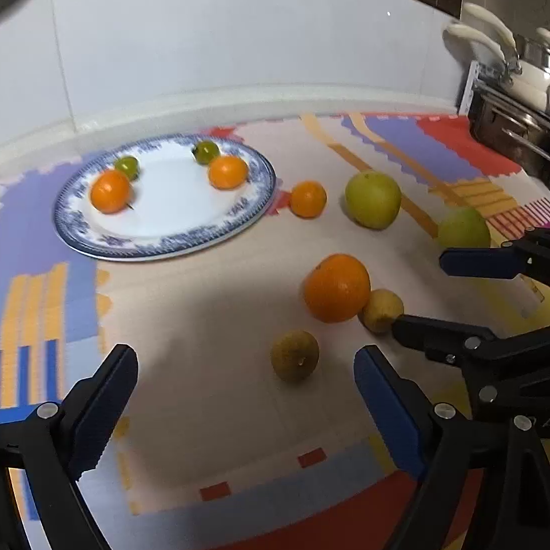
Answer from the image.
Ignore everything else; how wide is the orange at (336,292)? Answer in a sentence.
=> The orange at (336,292) is approximately 0.041 m in width.
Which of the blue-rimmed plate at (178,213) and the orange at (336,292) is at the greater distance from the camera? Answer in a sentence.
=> Ranking the blue-rimmed plate at (178,213) and the orange at (336,292) by depth, the farther comes out as the blue-rimmed plate.
